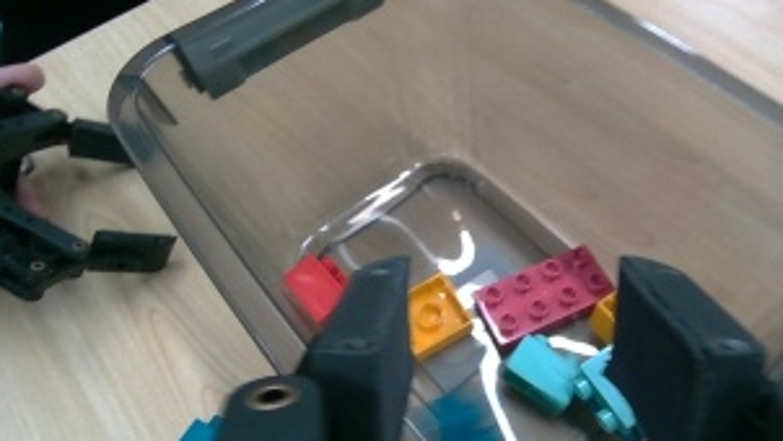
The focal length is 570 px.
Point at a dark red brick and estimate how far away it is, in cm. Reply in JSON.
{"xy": [543, 291], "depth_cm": 27.2}
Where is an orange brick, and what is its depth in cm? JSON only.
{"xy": [439, 315], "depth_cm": 27.1}
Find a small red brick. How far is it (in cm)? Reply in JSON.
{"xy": [315, 286], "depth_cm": 25.9}
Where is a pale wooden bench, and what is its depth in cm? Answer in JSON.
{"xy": [47, 385], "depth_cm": 28.3}
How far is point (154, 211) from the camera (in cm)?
33.7
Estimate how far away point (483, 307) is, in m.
0.271
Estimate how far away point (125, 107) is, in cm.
19.5
